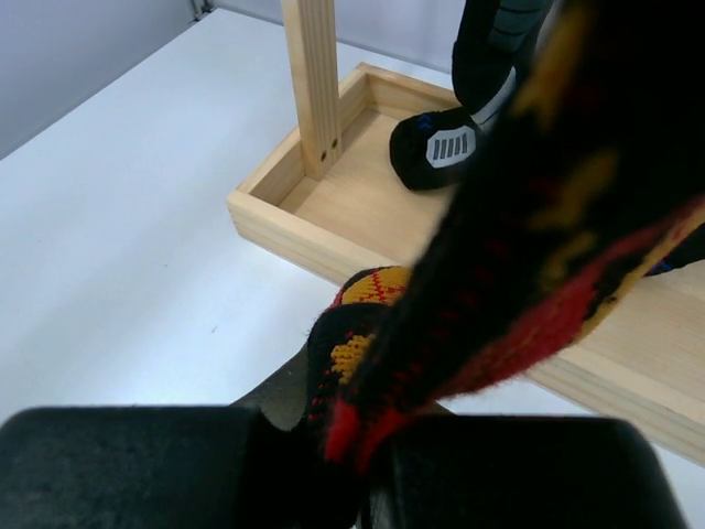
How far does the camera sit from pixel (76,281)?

Approx. 39.0 centimetres

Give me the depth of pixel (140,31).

Approx. 63.7 centimetres

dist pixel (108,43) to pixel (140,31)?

Approx. 5.6 centimetres

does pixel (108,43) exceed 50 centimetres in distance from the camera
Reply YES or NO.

YES

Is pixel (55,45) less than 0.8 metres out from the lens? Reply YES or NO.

YES

